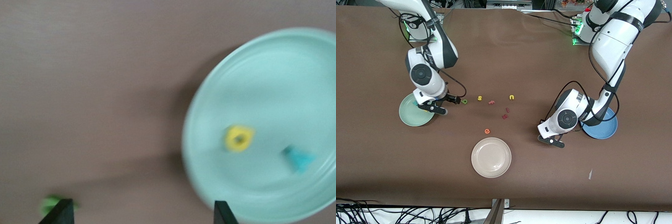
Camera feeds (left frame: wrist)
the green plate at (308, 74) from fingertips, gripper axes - right by 0.160 meters, up by 0.095 meters, forward by 0.087 meters
